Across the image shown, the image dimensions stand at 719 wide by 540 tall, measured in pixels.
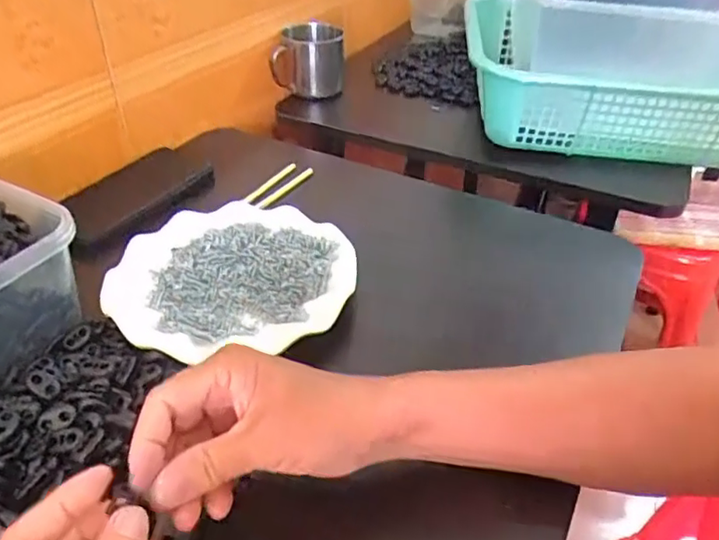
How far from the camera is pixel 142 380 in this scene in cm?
37.7

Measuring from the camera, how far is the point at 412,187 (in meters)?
0.599

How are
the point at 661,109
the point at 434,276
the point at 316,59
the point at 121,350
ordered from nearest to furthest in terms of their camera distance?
the point at 121,350 → the point at 434,276 → the point at 661,109 → the point at 316,59

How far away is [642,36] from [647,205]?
41.5 cm

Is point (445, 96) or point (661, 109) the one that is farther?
point (445, 96)

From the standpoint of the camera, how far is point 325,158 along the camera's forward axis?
653mm

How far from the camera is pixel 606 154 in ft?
2.158

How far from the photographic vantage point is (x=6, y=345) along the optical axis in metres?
0.383

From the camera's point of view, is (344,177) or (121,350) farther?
(344,177)

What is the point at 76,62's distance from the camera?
0.588m

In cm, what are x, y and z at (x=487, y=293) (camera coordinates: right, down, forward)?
(11.7, 2.2, 54.1)

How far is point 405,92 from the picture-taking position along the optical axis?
0.824 metres

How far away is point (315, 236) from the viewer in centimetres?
49.7

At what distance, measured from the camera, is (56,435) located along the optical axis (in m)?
0.335

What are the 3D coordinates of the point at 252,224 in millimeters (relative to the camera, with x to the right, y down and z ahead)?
(-94, -40, 522)

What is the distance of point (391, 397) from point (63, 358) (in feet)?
0.768

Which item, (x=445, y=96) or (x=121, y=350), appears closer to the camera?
(x=121, y=350)

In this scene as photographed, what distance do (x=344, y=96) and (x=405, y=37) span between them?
241 millimetres

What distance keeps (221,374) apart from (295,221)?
24.7 cm

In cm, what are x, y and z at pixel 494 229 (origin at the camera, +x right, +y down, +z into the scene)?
(12.8, -3.8, 56.2)

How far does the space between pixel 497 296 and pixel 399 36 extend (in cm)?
60.3

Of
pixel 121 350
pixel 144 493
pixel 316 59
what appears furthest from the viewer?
pixel 316 59

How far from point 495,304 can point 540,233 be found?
8.4 centimetres
